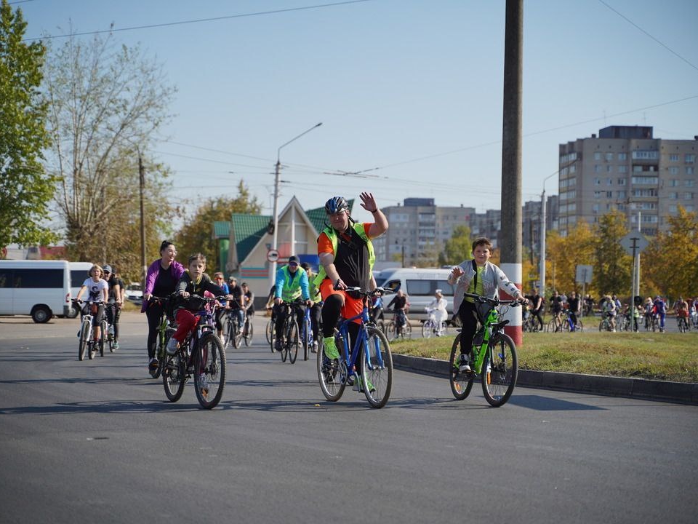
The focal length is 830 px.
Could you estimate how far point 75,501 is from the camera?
4701 millimetres

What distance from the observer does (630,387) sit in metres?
10.4

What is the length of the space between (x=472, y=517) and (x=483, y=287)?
16.4 ft

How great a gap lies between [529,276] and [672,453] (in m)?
72.9

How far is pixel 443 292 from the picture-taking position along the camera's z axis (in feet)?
137

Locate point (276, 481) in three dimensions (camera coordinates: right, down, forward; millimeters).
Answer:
(-452, 1370, 5210)

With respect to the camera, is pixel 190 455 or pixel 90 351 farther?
pixel 90 351

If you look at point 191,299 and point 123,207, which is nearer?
point 191,299

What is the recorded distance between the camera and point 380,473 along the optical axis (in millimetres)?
5456

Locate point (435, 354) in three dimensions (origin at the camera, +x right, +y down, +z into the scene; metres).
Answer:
(1.55, 1.66, 15.07)

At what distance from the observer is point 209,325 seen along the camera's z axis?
8.59m

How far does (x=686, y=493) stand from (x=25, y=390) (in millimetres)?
7710

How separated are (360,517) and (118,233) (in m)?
46.5

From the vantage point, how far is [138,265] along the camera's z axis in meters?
50.6

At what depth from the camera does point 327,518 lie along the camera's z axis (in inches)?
173

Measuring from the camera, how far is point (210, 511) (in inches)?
177

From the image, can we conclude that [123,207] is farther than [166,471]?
Yes

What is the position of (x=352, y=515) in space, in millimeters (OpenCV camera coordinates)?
(21, 1353, 4458)

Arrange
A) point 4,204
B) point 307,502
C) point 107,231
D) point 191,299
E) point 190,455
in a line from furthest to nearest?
point 107,231, point 4,204, point 191,299, point 190,455, point 307,502

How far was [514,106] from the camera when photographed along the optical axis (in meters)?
14.5

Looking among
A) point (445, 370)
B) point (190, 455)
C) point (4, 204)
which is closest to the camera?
point (190, 455)

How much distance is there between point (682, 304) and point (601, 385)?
2933 centimetres

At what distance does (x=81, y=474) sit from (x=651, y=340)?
1580 centimetres
